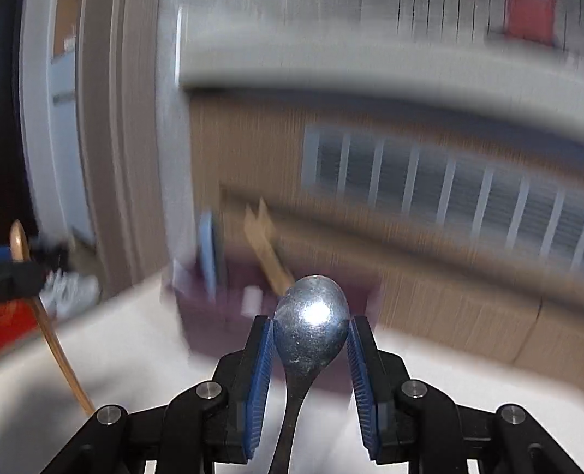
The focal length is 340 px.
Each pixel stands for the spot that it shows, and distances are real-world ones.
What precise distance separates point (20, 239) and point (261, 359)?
13.6 centimetres

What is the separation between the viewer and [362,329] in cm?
11.2

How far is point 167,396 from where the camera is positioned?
0.282 m

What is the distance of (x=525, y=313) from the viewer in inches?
11.23

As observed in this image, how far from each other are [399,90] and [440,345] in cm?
28.5

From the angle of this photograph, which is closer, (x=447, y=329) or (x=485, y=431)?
(x=485, y=431)

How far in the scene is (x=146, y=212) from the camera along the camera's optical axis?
434 millimetres

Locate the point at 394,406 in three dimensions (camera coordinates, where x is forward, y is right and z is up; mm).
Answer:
(75, 26, -43)

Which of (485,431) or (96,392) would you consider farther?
(96,392)

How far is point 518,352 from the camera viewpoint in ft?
0.982

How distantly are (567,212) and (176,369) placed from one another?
41.3 centimetres

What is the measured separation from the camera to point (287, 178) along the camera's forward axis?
39.9cm

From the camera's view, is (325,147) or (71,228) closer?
(325,147)

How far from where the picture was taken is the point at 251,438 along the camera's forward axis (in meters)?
0.071

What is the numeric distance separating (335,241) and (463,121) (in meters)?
0.201

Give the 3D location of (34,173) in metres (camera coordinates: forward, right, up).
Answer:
(1.299, -1.294, 0.318)

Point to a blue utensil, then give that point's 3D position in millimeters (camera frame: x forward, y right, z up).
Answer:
(207,244), at (324, -83, -7)

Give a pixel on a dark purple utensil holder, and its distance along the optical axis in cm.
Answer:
[214,316], 28.4 cm

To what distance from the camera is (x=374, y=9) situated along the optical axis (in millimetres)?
740

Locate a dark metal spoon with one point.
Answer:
(307,337)
